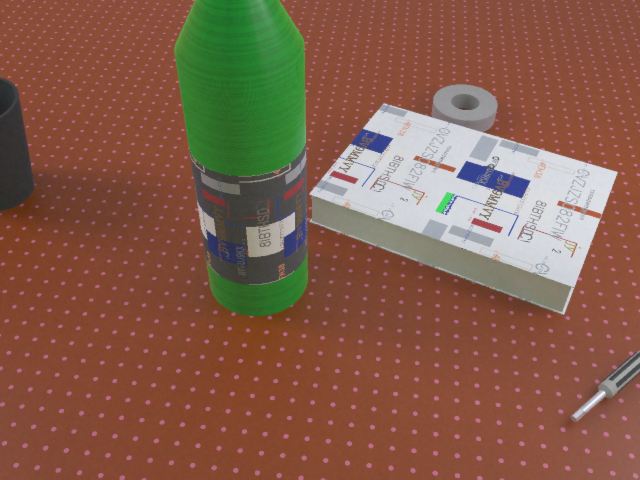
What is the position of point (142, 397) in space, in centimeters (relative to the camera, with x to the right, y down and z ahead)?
(-13.8, 12.2, 57.3)

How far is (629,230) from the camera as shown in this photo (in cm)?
70.8

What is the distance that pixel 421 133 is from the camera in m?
0.758

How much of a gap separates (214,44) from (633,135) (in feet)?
1.781

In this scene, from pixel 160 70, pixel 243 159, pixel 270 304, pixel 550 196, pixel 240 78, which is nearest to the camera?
pixel 240 78

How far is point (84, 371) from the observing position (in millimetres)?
590

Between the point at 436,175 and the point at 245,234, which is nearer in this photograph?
the point at 245,234

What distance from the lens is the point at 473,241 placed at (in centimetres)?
64.6

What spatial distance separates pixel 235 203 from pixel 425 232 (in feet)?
0.632

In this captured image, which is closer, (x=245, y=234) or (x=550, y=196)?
(x=245, y=234)

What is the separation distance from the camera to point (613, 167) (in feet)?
2.546

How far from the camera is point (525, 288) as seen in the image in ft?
2.089

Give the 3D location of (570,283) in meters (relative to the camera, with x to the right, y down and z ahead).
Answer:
(0.207, 0.036, 0.611)

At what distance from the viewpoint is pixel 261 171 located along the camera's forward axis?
0.522 meters

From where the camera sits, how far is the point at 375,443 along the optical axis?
0.545m

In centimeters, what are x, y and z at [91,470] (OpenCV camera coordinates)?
(-16.4, 16.5, 52.9)

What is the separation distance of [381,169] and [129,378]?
0.305m

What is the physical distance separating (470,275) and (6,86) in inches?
18.44

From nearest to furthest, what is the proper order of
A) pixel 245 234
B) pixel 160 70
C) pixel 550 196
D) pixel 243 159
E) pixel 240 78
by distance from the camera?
pixel 240 78, pixel 243 159, pixel 245 234, pixel 550 196, pixel 160 70

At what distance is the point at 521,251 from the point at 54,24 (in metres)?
0.703

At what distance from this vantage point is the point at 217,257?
0.595 m

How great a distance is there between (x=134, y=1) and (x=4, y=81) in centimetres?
38.8

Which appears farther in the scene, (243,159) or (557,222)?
(557,222)
